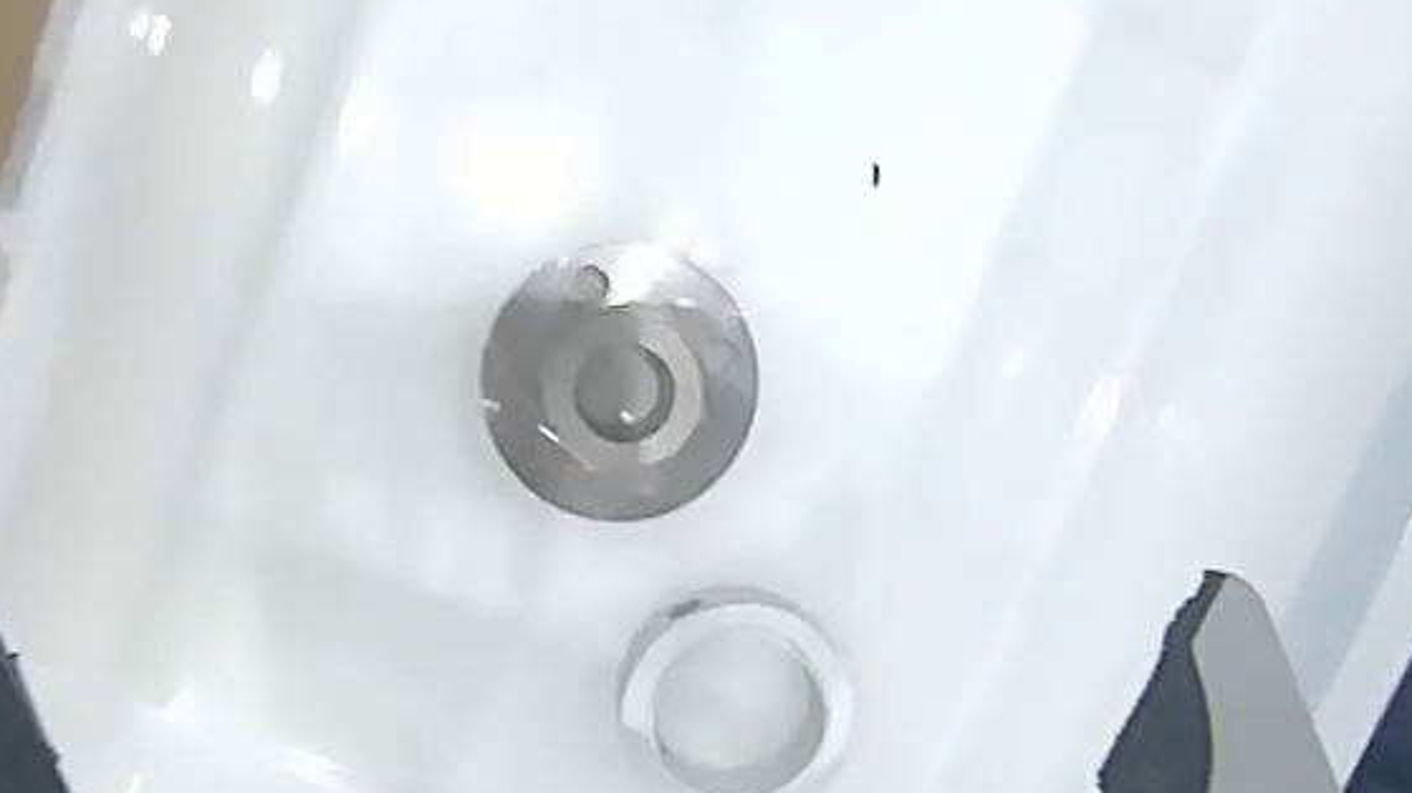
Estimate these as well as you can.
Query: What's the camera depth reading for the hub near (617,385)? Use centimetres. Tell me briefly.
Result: It's roughly 22.9 cm from the lens.
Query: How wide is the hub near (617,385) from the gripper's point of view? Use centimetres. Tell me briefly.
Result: Something like 5.5 cm.
